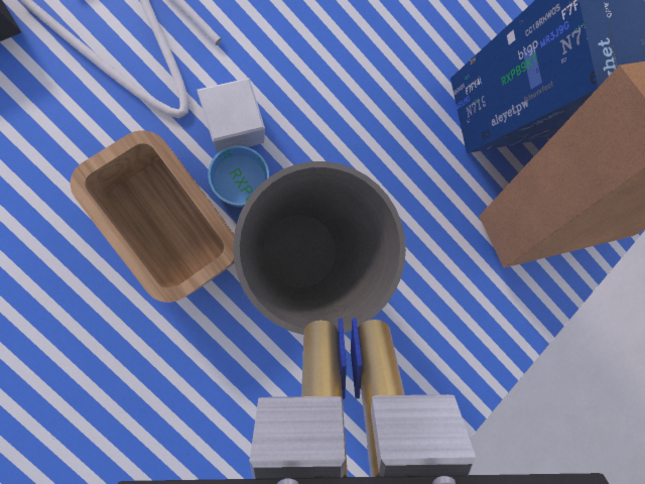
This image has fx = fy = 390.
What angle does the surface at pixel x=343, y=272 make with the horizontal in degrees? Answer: 83 deg
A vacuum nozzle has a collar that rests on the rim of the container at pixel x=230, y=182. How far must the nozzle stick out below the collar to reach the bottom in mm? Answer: 17 mm
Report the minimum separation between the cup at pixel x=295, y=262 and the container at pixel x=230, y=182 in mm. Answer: 14 mm
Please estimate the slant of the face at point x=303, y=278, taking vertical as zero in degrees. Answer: 90 deg
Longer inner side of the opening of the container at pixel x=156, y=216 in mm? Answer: 81 mm
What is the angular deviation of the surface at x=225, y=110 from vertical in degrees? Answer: 90 deg
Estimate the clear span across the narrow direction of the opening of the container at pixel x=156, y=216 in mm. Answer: 44 mm
